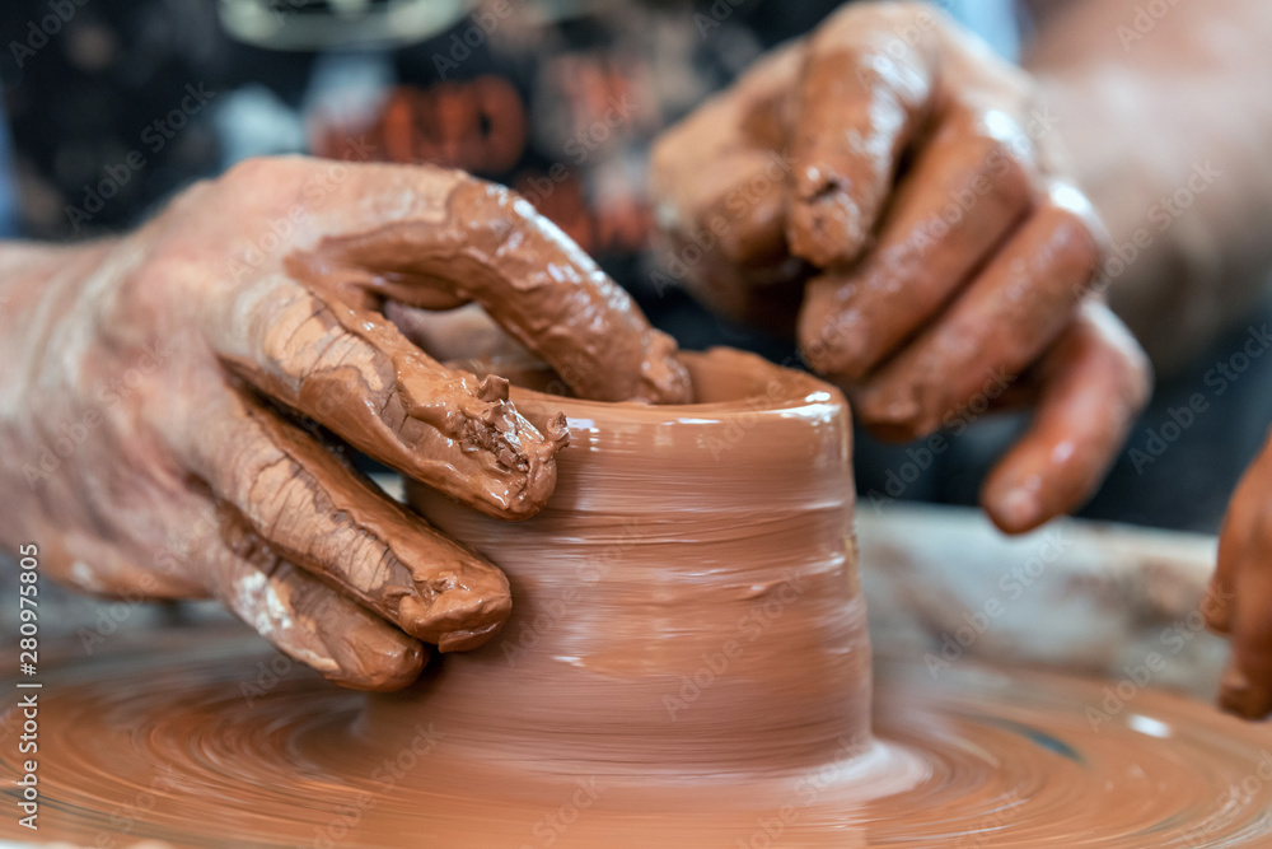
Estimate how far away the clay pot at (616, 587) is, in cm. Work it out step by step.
Opposite edges: (403, 697), (872, 697)
True size: about 12.6 cm
Size in the image = 872 - 403 = 469 px
Focal length: about 3650 px
Depth = focal length * true size / size in the image = 3650 * 12.6 / 469 = 98.1 cm
